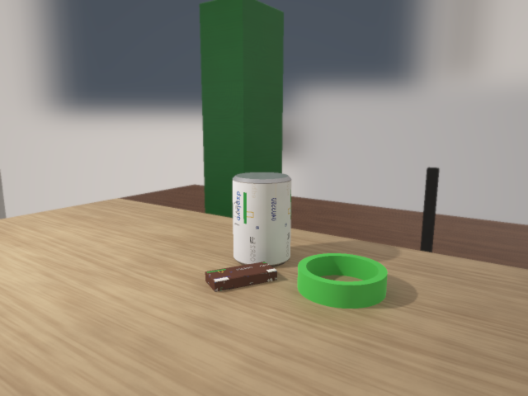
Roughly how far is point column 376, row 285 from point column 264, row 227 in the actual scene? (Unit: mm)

148

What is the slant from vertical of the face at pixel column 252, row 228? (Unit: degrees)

0

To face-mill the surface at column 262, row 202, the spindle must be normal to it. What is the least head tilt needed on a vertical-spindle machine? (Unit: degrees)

90

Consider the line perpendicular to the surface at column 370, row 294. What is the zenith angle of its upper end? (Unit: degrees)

90

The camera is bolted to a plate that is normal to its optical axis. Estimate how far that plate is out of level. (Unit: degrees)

79

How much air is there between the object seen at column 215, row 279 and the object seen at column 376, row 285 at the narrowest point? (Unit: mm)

25

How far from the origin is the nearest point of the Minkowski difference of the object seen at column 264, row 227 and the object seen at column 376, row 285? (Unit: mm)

43

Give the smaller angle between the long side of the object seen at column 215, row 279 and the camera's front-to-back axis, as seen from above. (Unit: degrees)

64

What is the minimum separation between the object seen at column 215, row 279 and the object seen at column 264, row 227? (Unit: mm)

7

